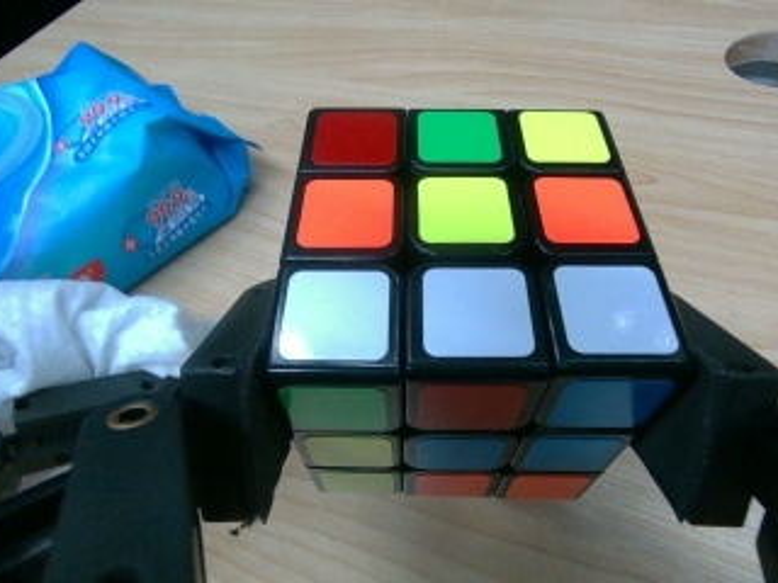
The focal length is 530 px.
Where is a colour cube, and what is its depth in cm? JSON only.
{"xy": [458, 244], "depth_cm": 8.0}
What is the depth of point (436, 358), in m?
0.071
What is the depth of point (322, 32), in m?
0.366
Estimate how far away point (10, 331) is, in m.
0.123
